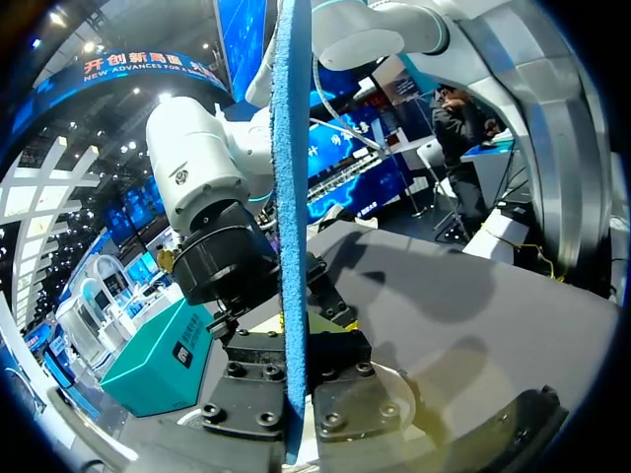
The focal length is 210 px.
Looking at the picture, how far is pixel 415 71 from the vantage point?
1.217 m

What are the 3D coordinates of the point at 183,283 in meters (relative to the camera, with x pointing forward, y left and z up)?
(0.114, 0.080, -0.030)

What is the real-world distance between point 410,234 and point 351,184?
91.5 cm

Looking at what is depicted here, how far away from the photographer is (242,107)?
6.053ft

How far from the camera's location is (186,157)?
168 millimetres

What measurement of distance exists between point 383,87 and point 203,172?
5582mm

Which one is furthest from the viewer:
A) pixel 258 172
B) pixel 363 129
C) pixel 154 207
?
pixel 154 207

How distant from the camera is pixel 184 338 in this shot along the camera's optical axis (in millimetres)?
408

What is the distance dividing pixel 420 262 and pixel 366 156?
2361 millimetres

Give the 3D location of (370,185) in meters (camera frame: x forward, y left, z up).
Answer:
(2.429, -0.751, 0.615)

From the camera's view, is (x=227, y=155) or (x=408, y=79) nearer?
(x=227, y=155)

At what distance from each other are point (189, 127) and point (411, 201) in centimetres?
296.6

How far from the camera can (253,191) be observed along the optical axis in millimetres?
306

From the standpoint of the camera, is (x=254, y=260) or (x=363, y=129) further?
(x=363, y=129)

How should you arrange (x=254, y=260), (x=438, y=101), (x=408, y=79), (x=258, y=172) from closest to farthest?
(x=254, y=260)
(x=258, y=172)
(x=438, y=101)
(x=408, y=79)

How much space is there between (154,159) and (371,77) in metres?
5.668

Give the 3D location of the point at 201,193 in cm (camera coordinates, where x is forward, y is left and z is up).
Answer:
(16.8, 9.7, 3.8)

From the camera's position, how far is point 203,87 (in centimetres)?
359.2

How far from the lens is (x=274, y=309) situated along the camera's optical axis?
1.704 ft

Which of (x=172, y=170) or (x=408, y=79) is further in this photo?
(x=408, y=79)

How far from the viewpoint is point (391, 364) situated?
8.58 inches

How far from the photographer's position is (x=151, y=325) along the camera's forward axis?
1.840 ft

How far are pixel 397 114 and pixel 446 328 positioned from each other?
18.137 feet
